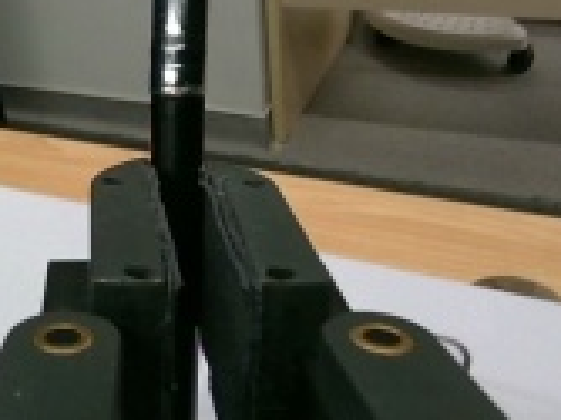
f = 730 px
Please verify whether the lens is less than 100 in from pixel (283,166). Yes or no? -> yes
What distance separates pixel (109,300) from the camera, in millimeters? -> Depth: 73 mm.
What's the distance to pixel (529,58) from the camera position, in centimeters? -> 183.8 cm.
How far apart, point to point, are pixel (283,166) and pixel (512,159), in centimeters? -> It's about 44.0 cm.
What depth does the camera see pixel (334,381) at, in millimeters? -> Its depth is about 71 mm.
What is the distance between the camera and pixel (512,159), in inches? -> Pixel (512,159) sits about 61.8 in away.
